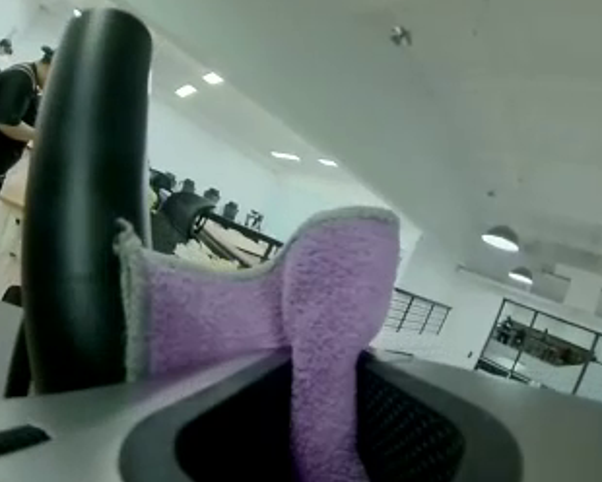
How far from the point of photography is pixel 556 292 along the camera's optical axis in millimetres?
4523

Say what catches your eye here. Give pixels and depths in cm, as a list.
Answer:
- purple cloth (317, 337): 10.0 cm

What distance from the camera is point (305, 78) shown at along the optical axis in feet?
8.837

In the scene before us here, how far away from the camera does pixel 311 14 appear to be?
232.4 centimetres

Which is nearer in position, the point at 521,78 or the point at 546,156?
the point at 521,78

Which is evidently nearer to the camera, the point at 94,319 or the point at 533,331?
the point at 94,319

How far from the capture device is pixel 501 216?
14.590 ft

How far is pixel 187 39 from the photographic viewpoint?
207.7 cm

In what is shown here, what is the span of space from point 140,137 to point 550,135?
387.9 cm

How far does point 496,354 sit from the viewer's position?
5.679 meters

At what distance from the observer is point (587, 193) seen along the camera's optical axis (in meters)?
2.844

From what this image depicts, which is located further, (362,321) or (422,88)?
(422,88)

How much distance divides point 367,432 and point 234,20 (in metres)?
2.915

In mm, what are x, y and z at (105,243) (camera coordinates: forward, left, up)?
(106, 77, -3)

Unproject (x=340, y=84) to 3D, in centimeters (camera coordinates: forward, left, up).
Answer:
(285.6, -41.7, 168.8)

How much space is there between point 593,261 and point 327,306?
6361mm

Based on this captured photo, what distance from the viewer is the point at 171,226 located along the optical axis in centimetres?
122.9

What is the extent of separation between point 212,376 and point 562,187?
469.2 cm
